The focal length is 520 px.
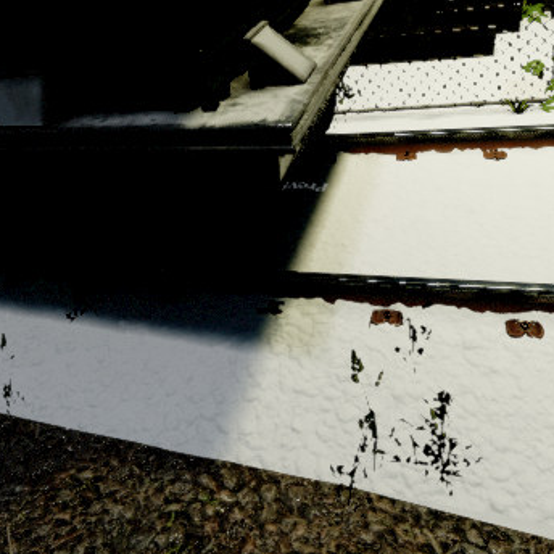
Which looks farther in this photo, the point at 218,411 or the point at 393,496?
the point at 218,411

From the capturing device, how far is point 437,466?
249 centimetres

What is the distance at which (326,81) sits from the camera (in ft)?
8.93

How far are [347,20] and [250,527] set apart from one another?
10.0ft

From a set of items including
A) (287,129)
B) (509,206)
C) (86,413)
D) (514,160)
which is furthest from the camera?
(514,160)

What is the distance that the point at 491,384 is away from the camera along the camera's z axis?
2776 millimetres

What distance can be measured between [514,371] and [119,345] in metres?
2.30

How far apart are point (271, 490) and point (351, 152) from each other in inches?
131

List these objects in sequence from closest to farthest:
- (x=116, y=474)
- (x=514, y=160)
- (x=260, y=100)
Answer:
1. (x=260, y=100)
2. (x=116, y=474)
3. (x=514, y=160)

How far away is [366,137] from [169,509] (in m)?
3.60

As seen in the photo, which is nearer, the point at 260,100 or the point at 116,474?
the point at 260,100

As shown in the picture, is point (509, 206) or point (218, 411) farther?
point (509, 206)

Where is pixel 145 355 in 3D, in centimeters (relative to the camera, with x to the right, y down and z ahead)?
(-85, 49, 324)

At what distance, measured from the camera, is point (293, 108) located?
90.8 inches

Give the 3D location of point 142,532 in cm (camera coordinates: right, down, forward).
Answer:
(-65, 120, 242)

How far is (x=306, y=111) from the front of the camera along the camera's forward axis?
2.42 meters

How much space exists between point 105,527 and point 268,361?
1.21m

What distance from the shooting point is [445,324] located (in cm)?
311

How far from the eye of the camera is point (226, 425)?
9.27ft

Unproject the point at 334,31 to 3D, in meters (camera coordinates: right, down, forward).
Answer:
(0.34, -1.54, 3.22)

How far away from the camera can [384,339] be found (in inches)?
121

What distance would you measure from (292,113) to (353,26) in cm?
137

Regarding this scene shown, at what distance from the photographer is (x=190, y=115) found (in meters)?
2.43
